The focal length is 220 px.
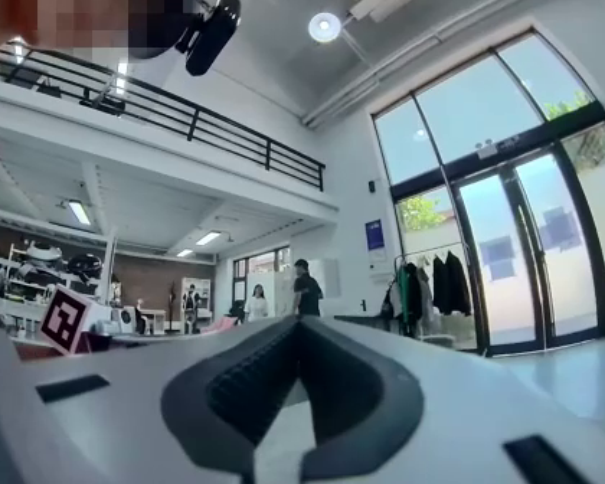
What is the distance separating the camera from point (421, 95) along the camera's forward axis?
3.225 metres

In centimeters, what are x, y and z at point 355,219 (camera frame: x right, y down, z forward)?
(92.0, -37.9, 371.7)

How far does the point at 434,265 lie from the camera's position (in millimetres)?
2602

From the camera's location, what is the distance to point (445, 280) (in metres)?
2.377

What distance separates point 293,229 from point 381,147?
2.535 m

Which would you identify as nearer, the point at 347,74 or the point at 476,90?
the point at 476,90

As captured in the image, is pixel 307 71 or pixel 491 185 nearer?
pixel 491 185

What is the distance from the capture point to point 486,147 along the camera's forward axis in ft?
7.720

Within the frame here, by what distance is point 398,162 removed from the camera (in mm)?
3522

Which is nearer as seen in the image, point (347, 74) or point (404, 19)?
point (404, 19)

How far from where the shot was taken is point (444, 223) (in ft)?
9.467

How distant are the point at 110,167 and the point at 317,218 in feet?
10.382

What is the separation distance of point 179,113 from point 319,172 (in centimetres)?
282.6

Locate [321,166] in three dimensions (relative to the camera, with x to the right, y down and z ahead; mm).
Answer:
(412, -1578, 4340)

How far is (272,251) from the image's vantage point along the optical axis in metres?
5.717

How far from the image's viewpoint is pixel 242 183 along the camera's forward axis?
2919 mm

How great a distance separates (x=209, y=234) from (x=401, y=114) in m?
4.566

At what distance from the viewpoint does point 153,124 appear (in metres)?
2.431

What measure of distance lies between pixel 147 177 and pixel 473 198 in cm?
439.4

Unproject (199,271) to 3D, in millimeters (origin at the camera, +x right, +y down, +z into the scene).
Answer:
(-3517, 1078, 7120)

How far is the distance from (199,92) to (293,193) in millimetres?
2528
